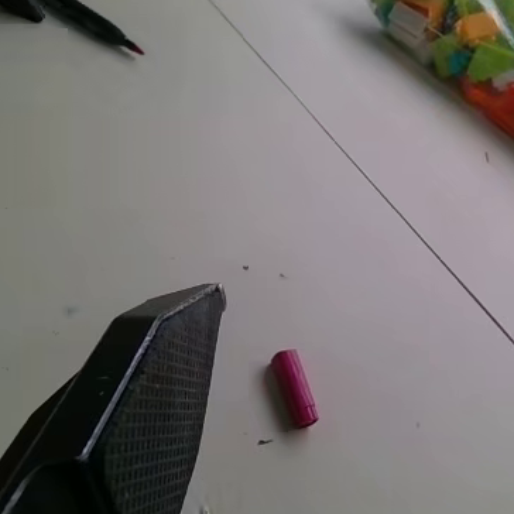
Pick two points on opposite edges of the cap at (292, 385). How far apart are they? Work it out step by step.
Actual span ≈ 3.3 cm
Endpoints: (280, 350), (308, 427)
Span in pixels = √((308 − 280)² + (427 − 350)²) = 82 px
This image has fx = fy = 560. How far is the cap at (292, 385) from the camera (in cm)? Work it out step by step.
Depth = focal length × actual span / span in pixels = 560 × 3.3 / 82 = 22.5 cm
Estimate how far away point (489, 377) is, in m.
0.295
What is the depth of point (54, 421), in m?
0.062
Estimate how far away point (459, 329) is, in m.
0.309
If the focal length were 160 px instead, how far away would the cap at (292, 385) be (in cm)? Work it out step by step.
Depth = focal length × actual span / span in pixels = 160 × 3.3 / 82 = 6.4 cm
